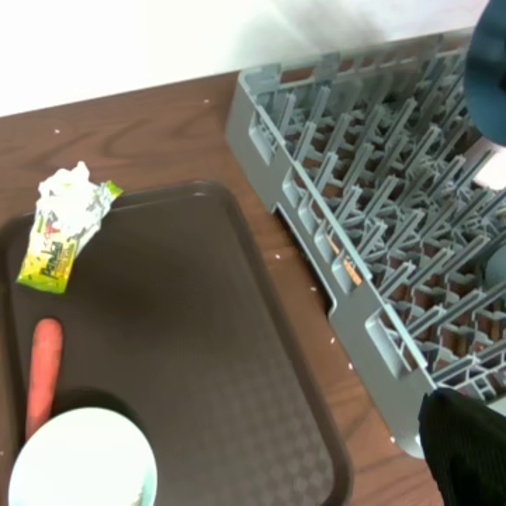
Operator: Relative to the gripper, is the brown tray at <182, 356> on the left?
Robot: Yes
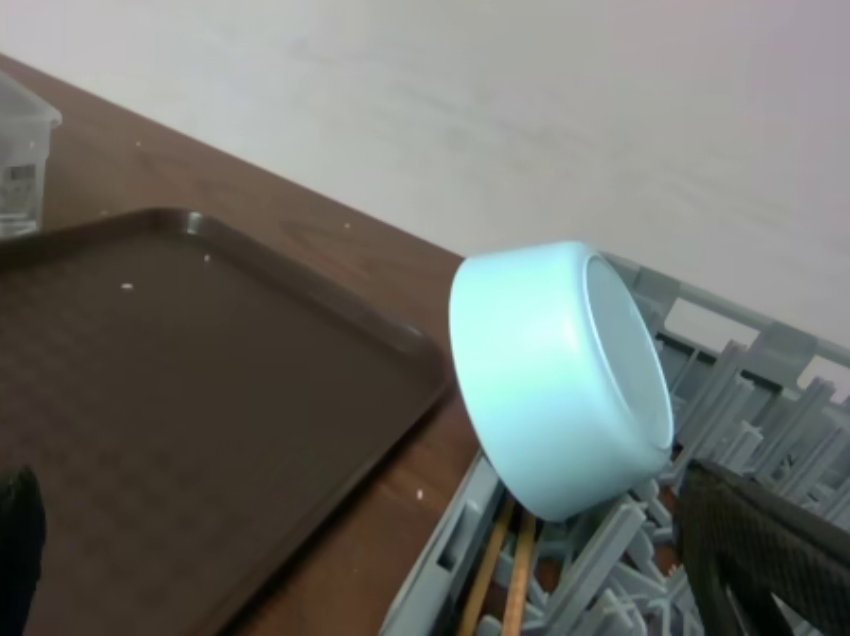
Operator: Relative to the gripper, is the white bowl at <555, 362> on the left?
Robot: No
